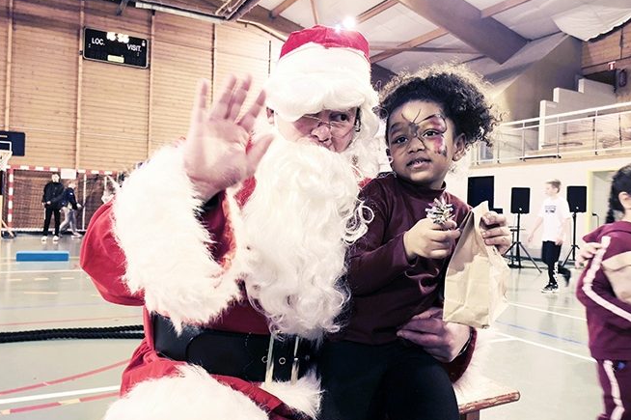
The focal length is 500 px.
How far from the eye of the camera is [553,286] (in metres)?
6.52

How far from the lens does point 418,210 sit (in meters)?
1.28

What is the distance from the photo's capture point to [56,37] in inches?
474

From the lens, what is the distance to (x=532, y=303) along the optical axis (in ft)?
18.6

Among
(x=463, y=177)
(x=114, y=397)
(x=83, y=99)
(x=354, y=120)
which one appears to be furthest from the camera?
(x=83, y=99)

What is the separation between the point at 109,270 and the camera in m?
1.09

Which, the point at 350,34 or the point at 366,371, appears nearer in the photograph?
the point at 366,371

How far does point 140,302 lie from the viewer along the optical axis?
1.15m

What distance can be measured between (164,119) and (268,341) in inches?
507

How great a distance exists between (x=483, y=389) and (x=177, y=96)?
1280cm

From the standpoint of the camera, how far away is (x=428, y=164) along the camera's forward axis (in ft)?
4.23

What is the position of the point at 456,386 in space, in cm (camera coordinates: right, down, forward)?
(38, 48, 138)

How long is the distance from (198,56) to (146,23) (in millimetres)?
1507

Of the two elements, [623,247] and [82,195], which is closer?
[623,247]

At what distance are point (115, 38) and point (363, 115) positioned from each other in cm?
1279

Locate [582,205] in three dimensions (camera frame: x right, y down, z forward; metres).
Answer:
(4.34, -0.08, 8.25)

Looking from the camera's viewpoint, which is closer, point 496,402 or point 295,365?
point 295,365

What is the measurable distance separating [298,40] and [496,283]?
2.79ft

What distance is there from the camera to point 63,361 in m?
3.12

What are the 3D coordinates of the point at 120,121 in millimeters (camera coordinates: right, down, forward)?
(-4928, -2239, 12597)

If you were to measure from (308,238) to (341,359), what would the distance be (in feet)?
0.98

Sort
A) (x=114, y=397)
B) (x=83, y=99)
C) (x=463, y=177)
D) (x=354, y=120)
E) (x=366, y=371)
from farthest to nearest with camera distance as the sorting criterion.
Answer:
(x=83, y=99) → (x=114, y=397) → (x=463, y=177) → (x=354, y=120) → (x=366, y=371)

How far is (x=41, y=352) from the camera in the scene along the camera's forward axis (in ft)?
10.7
